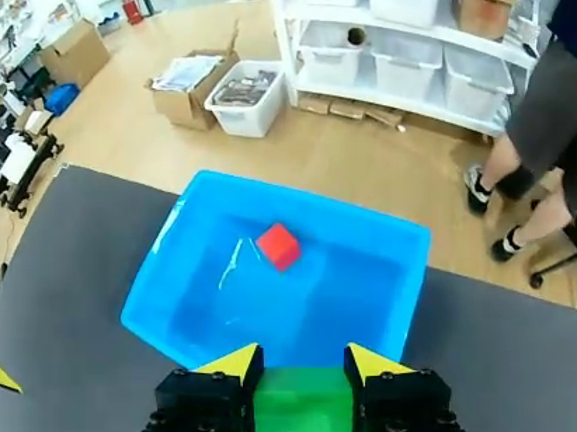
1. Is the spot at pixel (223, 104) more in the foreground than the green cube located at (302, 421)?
No.
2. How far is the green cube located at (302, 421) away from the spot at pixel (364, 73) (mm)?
Straight line: 1404 millimetres.
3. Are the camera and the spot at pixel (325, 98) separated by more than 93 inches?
No.
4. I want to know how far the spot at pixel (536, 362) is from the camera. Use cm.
19.1 centimetres.
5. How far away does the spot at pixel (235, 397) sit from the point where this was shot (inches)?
The spot at pixel (235, 397) sits about 2.8 inches away.
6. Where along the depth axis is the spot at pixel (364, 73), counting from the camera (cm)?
Close to 123.2 centimetres.
